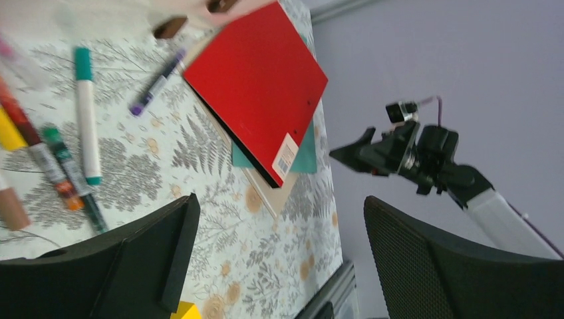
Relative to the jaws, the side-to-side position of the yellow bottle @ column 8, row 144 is 19.4 centimeters left.
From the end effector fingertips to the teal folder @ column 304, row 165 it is 43.1 centimeters.
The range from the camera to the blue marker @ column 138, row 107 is 29.5 centimeters.
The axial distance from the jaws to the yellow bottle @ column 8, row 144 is 5.8 centimeters.
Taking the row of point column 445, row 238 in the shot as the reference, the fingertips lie above it.
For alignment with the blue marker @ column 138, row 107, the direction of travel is left.
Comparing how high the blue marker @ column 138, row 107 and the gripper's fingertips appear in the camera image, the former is higher.
